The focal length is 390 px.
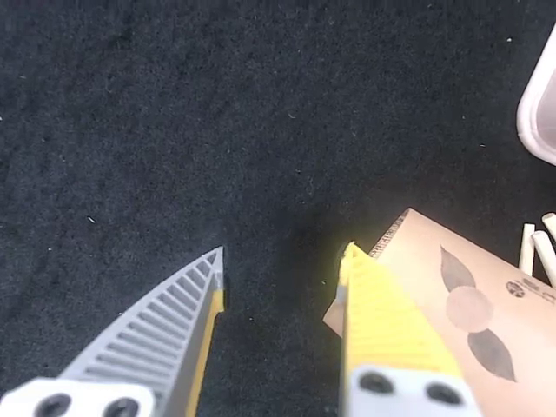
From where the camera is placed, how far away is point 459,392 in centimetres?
7.5

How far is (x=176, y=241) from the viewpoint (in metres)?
0.166

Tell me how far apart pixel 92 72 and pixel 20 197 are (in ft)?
0.193

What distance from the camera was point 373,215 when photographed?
170 mm

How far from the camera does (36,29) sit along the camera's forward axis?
6.09 inches

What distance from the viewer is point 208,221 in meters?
0.166

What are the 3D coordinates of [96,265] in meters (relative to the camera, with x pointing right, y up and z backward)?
(-0.072, -0.026, -0.166)

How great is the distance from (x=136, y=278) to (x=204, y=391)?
0.058 m

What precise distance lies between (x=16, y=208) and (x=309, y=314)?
13.0 cm

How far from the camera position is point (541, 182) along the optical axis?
0.171 metres

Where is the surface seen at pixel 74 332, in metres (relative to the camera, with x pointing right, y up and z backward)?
(-0.082, -0.055, -0.168)

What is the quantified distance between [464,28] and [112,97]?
0.147 m

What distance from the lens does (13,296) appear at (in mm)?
166

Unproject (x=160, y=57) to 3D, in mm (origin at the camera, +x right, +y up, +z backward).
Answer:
(-43, 58, -158)

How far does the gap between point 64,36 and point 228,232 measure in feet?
0.330

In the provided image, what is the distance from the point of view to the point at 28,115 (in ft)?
0.519

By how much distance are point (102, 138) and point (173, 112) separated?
3.0 cm

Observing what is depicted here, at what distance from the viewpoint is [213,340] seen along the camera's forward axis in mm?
171
